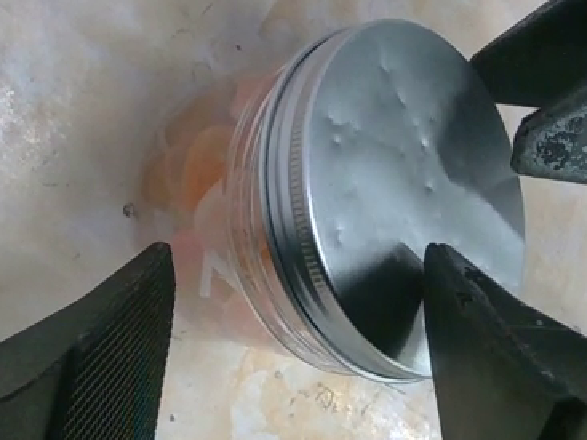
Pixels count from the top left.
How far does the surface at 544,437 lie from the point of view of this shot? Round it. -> I'd say 8 centimetres.
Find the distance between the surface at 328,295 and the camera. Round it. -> 14 centimetres or so.
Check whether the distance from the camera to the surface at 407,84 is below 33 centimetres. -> yes
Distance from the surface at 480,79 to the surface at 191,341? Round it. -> Close to 11 centimetres.
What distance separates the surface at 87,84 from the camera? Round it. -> Depth: 18 centimetres.
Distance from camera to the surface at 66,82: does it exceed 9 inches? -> no
